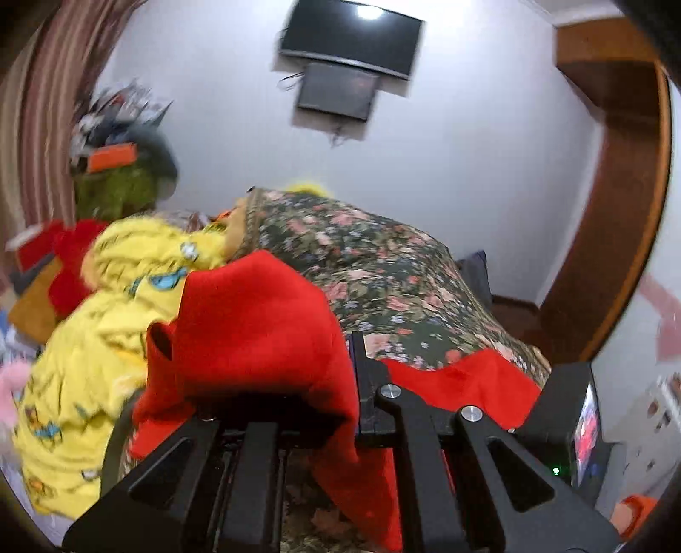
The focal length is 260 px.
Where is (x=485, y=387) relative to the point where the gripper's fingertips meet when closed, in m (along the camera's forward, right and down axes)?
(0.135, 0.178, 0.104)

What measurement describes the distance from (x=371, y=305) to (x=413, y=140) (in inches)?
47.49

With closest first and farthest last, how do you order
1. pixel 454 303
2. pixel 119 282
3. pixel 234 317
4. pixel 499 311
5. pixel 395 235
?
pixel 234 317
pixel 119 282
pixel 454 303
pixel 395 235
pixel 499 311

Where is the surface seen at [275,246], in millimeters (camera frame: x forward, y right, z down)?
(568, -145, -62)

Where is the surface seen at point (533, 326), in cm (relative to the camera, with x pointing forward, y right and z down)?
(172.6, 161.4, 44.0)

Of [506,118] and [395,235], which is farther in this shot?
[506,118]

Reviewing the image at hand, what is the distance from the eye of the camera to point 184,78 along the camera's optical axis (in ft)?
3.349

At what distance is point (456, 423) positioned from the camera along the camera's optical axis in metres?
0.064

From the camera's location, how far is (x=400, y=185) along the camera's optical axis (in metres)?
1.450

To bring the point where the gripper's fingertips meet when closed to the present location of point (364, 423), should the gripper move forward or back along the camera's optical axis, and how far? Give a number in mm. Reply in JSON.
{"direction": "back", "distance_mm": 64}

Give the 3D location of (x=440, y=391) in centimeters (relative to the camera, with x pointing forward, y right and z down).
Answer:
(23.5, 10.2, 12.0)

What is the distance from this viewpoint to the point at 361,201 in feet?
4.905

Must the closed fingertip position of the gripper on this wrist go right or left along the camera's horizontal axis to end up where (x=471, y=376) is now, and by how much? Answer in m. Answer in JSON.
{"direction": "right", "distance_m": 0.166}

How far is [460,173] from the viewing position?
140.8cm

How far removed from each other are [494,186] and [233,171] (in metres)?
1.645

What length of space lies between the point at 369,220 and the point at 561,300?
6.491 ft

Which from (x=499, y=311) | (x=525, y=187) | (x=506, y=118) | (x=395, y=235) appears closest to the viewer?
(x=395, y=235)

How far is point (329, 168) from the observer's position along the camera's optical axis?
1393 mm

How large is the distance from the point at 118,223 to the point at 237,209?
0.293 metres

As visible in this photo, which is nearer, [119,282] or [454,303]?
[119,282]

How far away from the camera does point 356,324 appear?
447 millimetres

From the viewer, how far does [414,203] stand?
1.508 meters

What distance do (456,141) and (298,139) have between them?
92.1cm

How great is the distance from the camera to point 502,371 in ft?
0.996

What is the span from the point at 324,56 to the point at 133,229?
1.248 m

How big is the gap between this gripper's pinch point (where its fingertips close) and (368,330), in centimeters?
29.0

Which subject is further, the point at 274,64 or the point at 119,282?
the point at 274,64
